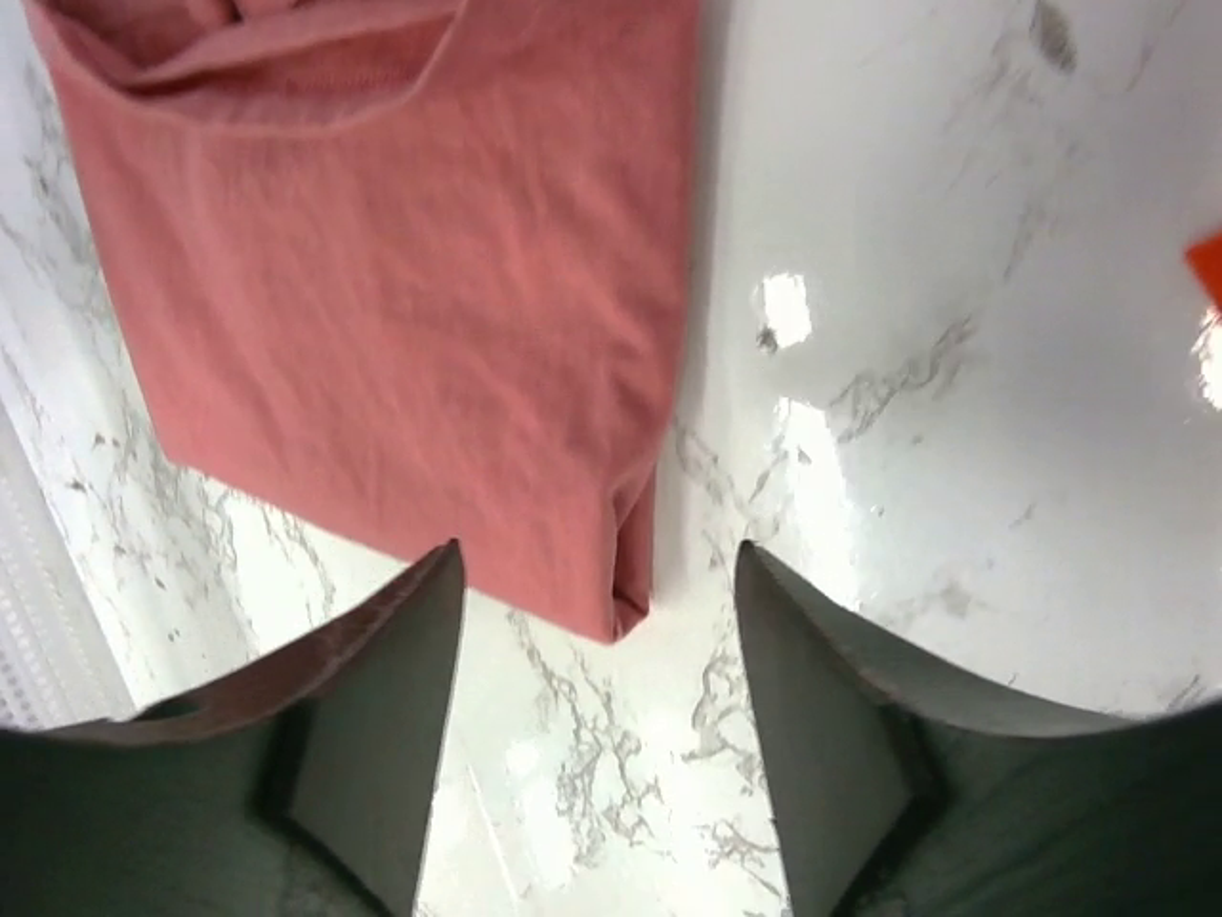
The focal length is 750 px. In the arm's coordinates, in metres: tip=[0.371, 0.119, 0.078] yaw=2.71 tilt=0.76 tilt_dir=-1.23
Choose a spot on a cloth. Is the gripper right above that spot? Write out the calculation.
Cloth: at (392, 224)
Going straight down, the gripper lands at: (735, 466)
Error right in the picture ~ -0.102 m
Error up in the picture ~ 0.061 m
Picture right, in the arm's axes = (cos(yaw), sin(yaw)) = (cos(2.71), sin(2.71)) = (-0.908, 0.418)
Picture up, in the arm's axes = (-sin(yaw), cos(yaw)) = (-0.418, -0.908)
Move = error right * picture right + error up * picture up = -0.102 * (-0.908, 0.418) + 0.061 * (-0.418, -0.908) = (0.067, -0.098) m
Target = tip + move = (0.371, 0.119) + (0.067, -0.098) = (0.438, 0.021) m
Length of the move = sqrt(0.067**2 + (-0.098)**2) = 0.119 m
Lined up (within 0.02 m)? 0.119 >= 0.02, so no
